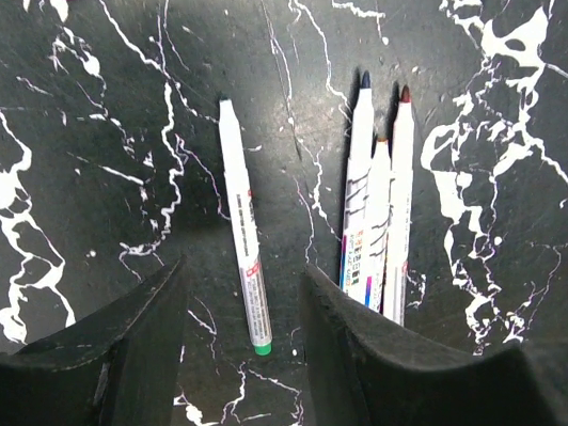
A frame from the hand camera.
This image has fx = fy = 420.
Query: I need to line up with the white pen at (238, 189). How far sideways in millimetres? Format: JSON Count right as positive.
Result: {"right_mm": -2}
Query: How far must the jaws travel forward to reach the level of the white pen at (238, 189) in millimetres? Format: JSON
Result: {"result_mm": 39}
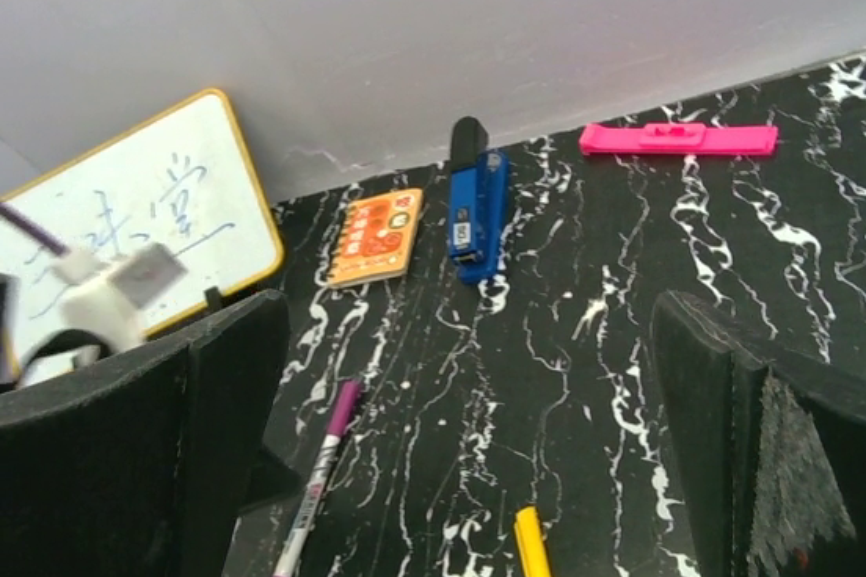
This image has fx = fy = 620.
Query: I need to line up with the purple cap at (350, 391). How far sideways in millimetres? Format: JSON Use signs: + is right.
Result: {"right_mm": -103}
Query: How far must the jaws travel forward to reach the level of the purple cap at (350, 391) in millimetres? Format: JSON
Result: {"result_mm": 120}
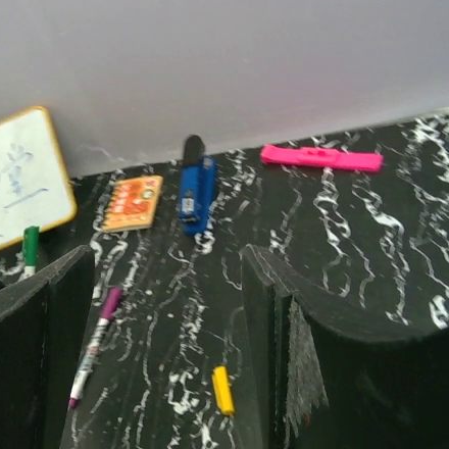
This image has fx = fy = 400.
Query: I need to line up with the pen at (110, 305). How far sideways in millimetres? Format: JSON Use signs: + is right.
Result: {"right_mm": -86}
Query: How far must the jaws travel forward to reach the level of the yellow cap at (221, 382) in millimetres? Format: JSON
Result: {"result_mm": 31}
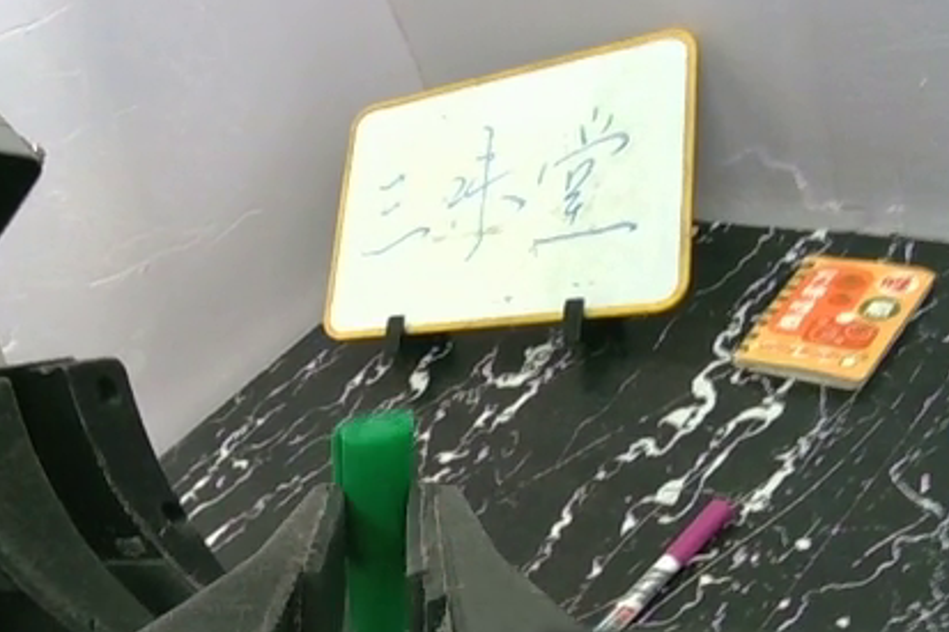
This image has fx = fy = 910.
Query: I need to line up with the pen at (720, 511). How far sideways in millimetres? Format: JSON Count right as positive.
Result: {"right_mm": 158}
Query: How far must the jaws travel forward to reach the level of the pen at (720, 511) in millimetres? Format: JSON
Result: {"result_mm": 162}
